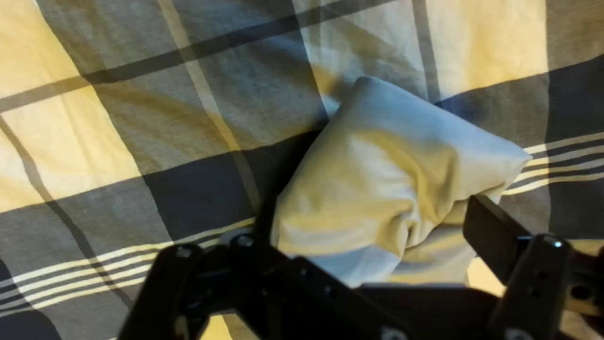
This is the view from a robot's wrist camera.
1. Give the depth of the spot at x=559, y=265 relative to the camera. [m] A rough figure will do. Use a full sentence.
Looking through the camera, the spot at x=559, y=265 is about 0.10 m away.
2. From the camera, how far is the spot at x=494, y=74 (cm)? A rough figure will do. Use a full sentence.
The z-distance from the camera to the spot at x=494, y=74 is 24 cm.
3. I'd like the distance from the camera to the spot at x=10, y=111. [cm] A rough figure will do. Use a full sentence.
From where the picture was taken, the spot at x=10, y=111 is about 25 cm away.
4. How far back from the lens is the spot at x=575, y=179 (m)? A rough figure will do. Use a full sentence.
Measured from the camera, the spot at x=575, y=179 is 0.28 m away.
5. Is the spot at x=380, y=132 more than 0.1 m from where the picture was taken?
Yes.
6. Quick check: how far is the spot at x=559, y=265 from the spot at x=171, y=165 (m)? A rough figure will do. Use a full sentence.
The estimated distance from the spot at x=171, y=165 to the spot at x=559, y=265 is 0.25 m.
